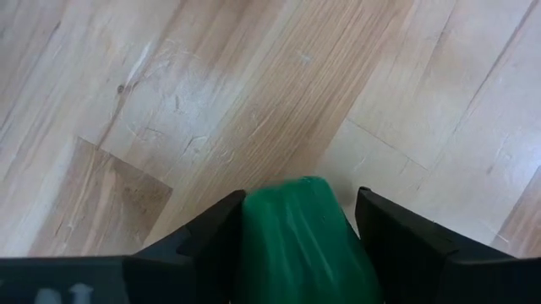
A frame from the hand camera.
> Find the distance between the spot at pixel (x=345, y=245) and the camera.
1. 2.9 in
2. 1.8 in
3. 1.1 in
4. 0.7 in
1
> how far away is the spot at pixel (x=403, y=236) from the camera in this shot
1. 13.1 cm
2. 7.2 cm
2
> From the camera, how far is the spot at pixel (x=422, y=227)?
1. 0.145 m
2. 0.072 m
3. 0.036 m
2
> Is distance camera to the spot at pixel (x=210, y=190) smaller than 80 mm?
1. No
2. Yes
1
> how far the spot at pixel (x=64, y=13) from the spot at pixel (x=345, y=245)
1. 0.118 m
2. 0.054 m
1
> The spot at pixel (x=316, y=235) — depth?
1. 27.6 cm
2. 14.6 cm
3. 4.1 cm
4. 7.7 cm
4
